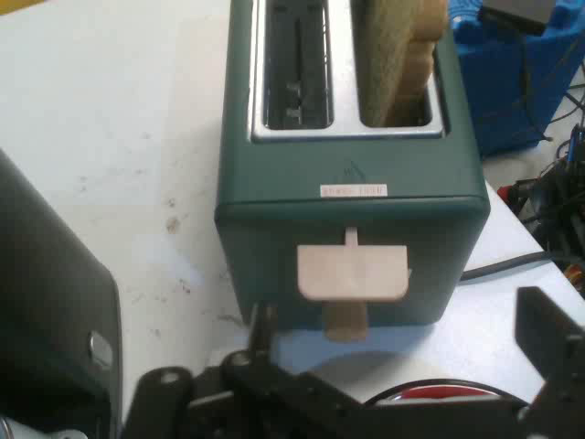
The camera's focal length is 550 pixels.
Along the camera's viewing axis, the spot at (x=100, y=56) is 537 millimeters out.
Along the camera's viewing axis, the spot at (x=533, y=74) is 952 millimeters out.
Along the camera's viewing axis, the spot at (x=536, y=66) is 936 millimeters out.
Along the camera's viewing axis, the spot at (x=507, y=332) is 381 millimeters out.
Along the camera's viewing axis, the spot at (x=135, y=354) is 381 millimeters out.
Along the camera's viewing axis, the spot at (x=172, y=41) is 545 millimeters out.
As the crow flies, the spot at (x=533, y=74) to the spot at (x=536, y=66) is 19 millimeters.
